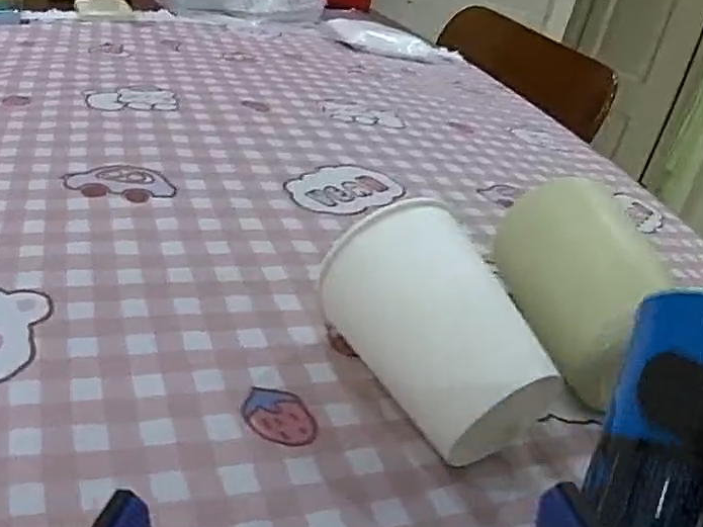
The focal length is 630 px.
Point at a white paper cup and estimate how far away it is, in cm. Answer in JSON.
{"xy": [406, 283], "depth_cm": 22.5}
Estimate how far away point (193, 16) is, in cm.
72.3
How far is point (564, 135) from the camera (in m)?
0.682
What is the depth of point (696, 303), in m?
0.142
